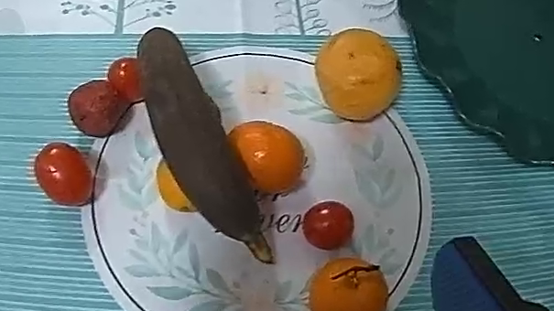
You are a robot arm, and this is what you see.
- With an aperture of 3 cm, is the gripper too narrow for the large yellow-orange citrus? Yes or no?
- yes
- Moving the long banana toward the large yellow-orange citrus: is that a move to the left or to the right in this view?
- right
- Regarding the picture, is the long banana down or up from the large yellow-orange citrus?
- down
